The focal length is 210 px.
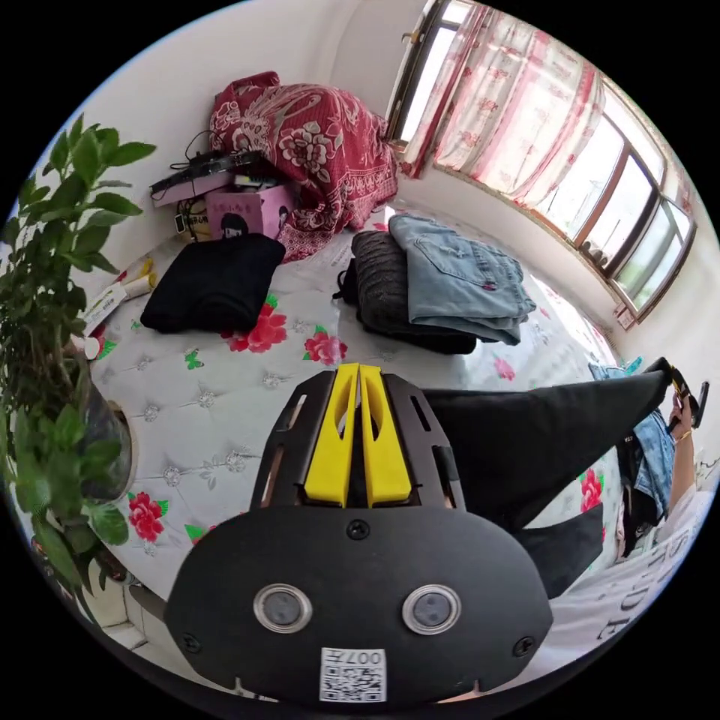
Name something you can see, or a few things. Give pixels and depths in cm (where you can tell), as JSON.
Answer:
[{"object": "pink cardboard box", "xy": [247, 211], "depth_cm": 40.8}, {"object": "white sticker", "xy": [352, 675]}]

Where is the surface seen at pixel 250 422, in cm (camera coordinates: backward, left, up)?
(-30.7, 18.0, -9.3)

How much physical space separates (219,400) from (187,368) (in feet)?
0.348

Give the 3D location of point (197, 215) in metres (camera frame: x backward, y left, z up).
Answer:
(-0.463, 0.549, 0.498)

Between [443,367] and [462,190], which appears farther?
[462,190]

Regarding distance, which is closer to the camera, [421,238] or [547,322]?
[421,238]

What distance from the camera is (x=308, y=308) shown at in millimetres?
471

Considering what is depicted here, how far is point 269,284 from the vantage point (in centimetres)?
48.2

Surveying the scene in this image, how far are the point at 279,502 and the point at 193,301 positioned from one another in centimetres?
42.4

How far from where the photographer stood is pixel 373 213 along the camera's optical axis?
0.980m

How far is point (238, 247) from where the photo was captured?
405 mm

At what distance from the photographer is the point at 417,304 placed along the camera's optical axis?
0.320 meters

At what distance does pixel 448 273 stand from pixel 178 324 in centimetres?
53.4

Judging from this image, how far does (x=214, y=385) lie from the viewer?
1.057 ft

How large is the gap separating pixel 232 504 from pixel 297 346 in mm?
302

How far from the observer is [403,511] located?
50 mm

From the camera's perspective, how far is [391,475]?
65mm

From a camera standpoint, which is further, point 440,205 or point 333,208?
point 440,205
